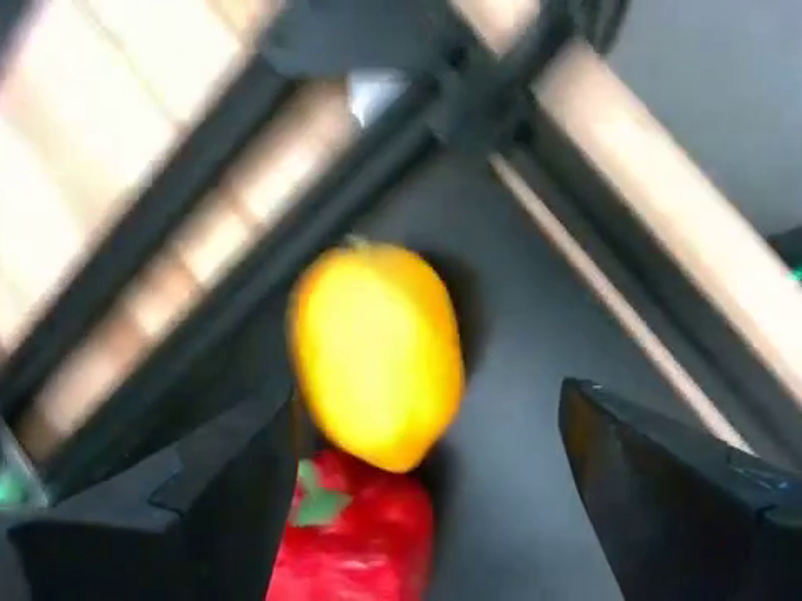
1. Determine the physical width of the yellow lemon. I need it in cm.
Around 5.6 cm across.
